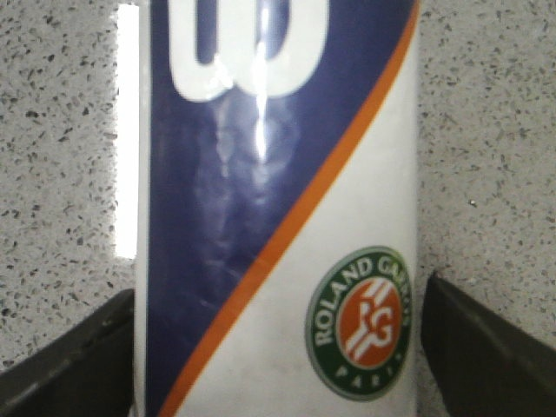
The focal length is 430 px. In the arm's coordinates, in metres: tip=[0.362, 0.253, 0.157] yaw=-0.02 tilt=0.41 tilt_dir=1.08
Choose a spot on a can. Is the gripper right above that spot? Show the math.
Can: at (276, 254)
Going straight down, the gripper lands at: (286, 315)
Error right in the picture ≈ -0.009 m
Error up in the picture ≈ 0.022 m
Picture right, in the arm's axes = (cos(yaw), sin(yaw)) = (cos(-0.02), sin(-0.02)) = (1.000, -0.020)
Picture up, in the arm's axes = (-sin(yaw), cos(yaw)) = (0.020, 1.000)
Move = error right × picture right + error up × picture up = -0.009 × (1.000, -0.020) + 0.022 × (0.020, 1.000) = (-0.009, 0.022) m
Target = tip + move = (0.362, 0.253) + (-0.009, 0.022) = (0.353, 0.275) m
Length of the move = √((-0.009)² + 0.022²) = 0.024 m
Lined up (within 0.02 m)? 0.024 ≥ 0.02, so no
